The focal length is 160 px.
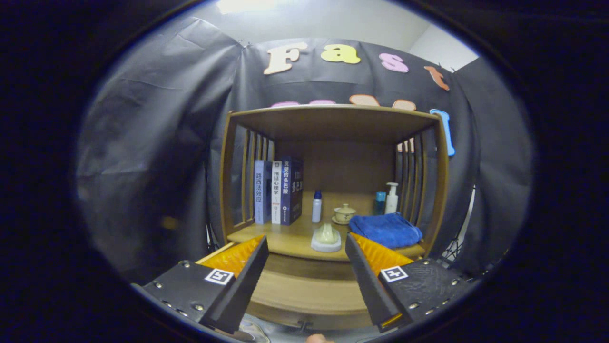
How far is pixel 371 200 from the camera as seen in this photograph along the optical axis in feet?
2.00

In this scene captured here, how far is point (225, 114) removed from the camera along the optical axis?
26.18 inches

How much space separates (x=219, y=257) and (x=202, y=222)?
668 mm

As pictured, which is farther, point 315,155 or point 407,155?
point 315,155

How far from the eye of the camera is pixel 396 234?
317 mm

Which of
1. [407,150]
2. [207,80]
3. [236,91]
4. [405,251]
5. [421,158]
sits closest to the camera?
[405,251]

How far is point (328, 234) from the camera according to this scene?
1.133 feet

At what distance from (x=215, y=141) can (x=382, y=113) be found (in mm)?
716

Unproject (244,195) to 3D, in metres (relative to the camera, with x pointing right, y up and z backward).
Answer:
(-0.195, -0.060, -0.448)

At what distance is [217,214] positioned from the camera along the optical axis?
0.63 meters

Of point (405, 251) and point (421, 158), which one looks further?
point (421, 158)

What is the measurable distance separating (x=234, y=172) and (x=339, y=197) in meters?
0.50

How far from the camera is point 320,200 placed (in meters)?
0.55

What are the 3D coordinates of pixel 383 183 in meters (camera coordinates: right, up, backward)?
(0.313, -0.028, -0.601)

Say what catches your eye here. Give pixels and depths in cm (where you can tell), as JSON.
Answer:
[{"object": "pump bottle", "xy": [391, 197], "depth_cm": 50.5}, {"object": "folded blue towel", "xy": [385, 229], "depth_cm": 34.1}, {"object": "small dark knob", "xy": [303, 326]}, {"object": "wooden cabinet", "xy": [440, 190], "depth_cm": 25.7}, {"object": "lidded teacup", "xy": [344, 213], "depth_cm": 50.8}, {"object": "small white bottle", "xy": [317, 207], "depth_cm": 54.8}]

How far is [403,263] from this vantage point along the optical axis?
7.7 cm

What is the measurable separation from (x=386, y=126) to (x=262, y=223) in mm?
530

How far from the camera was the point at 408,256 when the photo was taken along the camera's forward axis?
272mm
